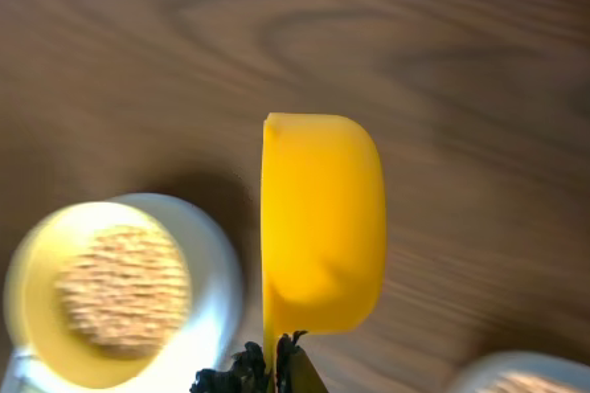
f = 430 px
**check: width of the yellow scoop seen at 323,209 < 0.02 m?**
nope

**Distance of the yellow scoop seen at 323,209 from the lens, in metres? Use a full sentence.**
Relative to the camera, the yellow scoop seen at 323,209 sits at a depth of 0.102 m.

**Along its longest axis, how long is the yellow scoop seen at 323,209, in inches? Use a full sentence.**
The overall length of the yellow scoop seen at 323,209 works out to 2.2 in.

